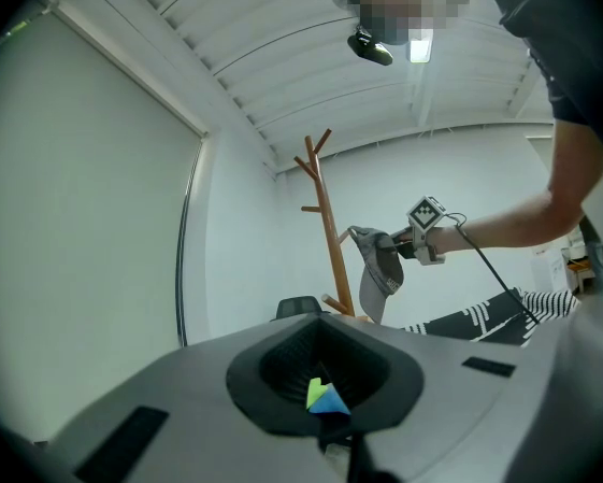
Question: Looking at this photo, is the spot at (384, 230) or the cap farther from where the picture was taken?
Answer: spot at (384, 230)

Question: the coat stand further from lens than the spot at (276, 131)
Write 1 for yes and 0 for no.
Answer: 0

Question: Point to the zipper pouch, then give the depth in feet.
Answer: no zipper pouch in view

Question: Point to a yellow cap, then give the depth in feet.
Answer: not found

